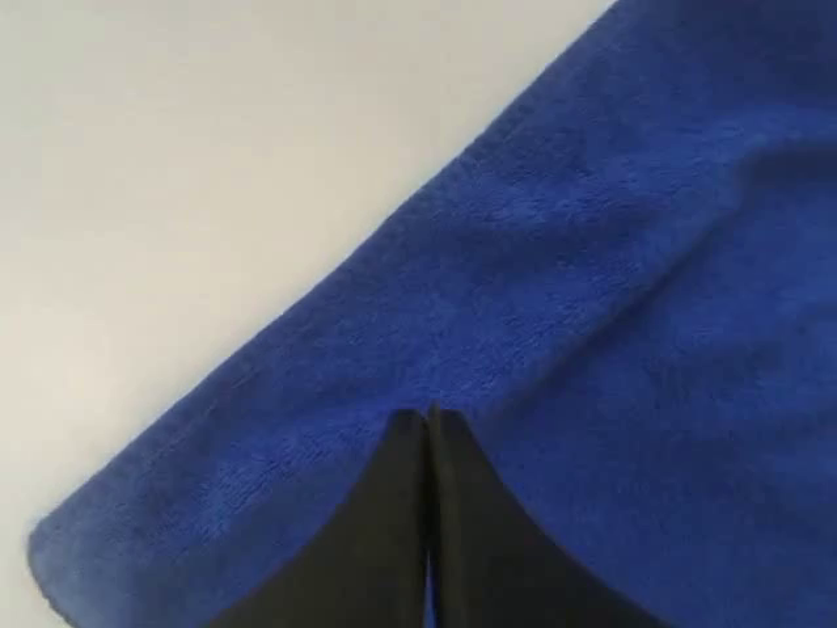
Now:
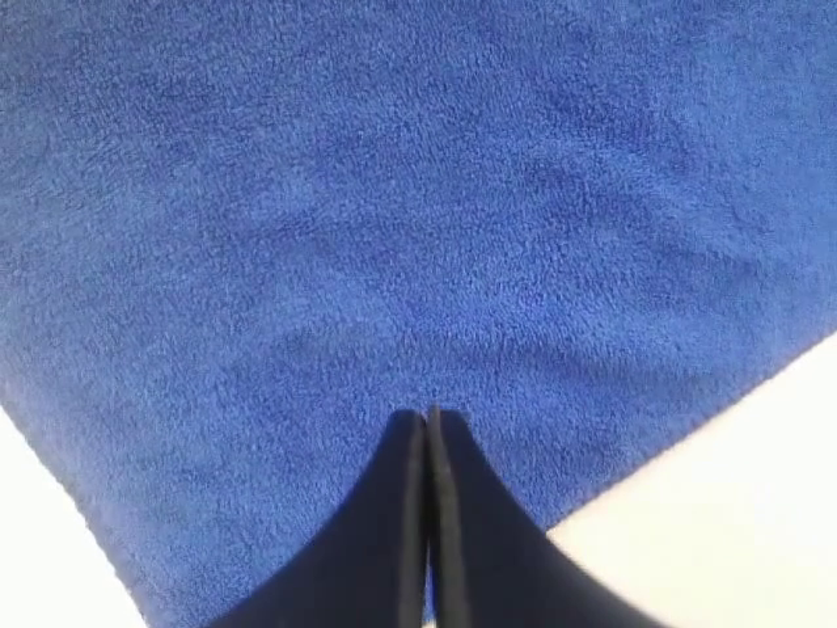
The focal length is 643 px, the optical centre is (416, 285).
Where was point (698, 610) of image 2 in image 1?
out of view
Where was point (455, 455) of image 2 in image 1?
on the gripper
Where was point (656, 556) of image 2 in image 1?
out of view
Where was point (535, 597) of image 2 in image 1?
on the gripper
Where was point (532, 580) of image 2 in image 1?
on the gripper
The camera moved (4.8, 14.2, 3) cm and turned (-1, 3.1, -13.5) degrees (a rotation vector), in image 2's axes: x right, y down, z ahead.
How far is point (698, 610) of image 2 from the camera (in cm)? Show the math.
Same point in image 1: out of view, so can't triangulate
Depth by eye ≈ 18.9 cm
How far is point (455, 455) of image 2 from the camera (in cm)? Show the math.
Same point in image 1: it moves with the camera, so can't triangulate
Depth by eye ≈ 9.6 cm
